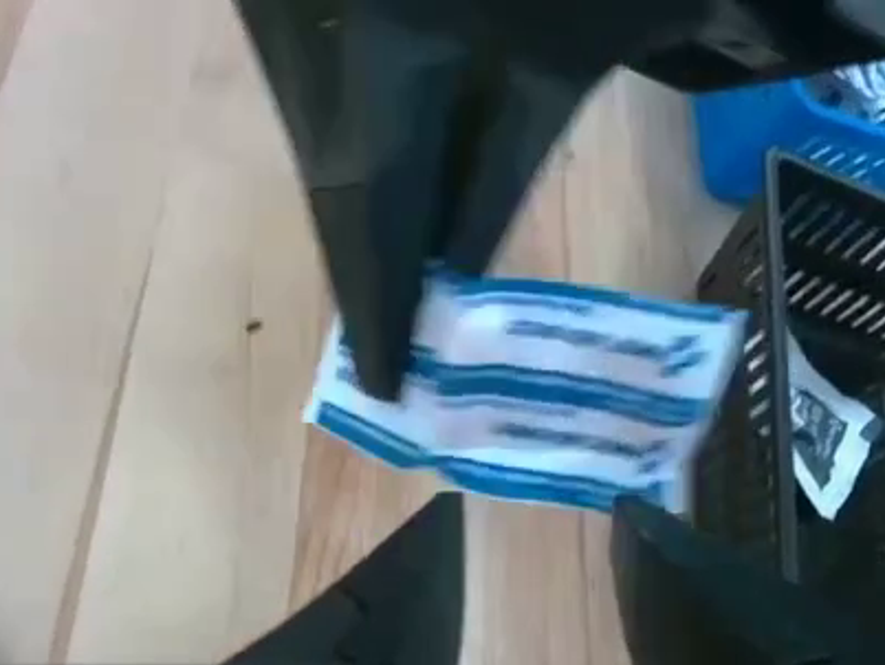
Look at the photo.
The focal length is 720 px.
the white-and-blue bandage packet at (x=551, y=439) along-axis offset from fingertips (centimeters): 0.7
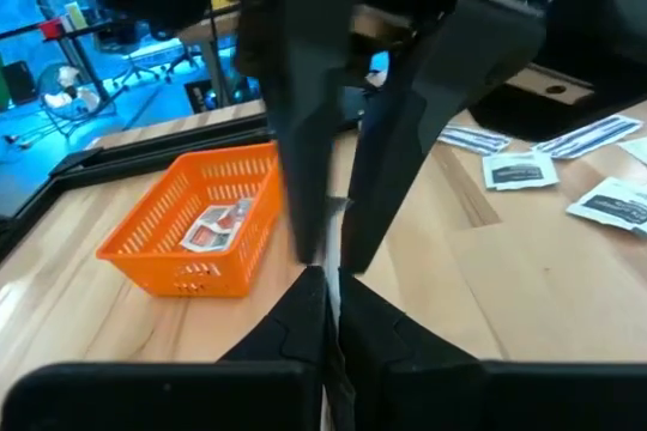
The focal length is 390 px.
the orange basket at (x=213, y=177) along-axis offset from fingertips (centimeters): 29.7
